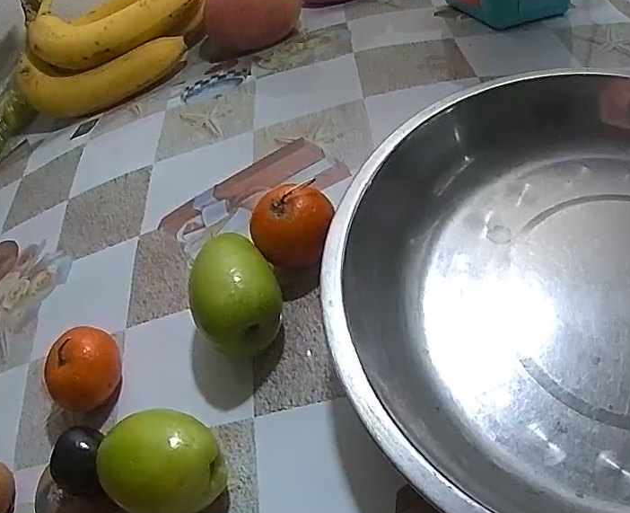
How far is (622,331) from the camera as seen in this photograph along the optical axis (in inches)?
7.11

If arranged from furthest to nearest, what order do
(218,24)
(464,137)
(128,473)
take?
(218,24)
(464,137)
(128,473)

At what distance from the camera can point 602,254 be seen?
20.5 centimetres

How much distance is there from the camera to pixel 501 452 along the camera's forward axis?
0.16m

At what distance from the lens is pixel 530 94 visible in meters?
0.24

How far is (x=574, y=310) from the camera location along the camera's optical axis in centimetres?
19.2

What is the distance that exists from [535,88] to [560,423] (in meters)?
0.16

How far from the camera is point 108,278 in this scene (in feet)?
0.92

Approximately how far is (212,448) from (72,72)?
0.37m

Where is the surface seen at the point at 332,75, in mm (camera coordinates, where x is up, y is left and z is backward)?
(116, -7, -340)

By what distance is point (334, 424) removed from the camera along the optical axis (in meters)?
0.19

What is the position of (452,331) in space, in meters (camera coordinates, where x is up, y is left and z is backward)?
(-0.027, -0.051, -0.199)

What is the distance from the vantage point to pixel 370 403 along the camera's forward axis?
156mm

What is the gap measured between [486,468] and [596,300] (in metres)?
0.08

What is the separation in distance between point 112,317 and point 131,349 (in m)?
0.03

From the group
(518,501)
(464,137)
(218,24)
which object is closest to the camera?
(518,501)

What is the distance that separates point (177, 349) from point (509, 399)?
0.463ft

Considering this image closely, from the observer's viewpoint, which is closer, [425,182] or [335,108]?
[425,182]

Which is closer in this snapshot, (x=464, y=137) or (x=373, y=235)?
(x=373, y=235)

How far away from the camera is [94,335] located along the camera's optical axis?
0.734 feet

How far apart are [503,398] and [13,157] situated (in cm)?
44.5

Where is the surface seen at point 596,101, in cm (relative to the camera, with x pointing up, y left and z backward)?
(8.2, -12.9, -23.6)

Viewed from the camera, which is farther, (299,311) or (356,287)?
(299,311)
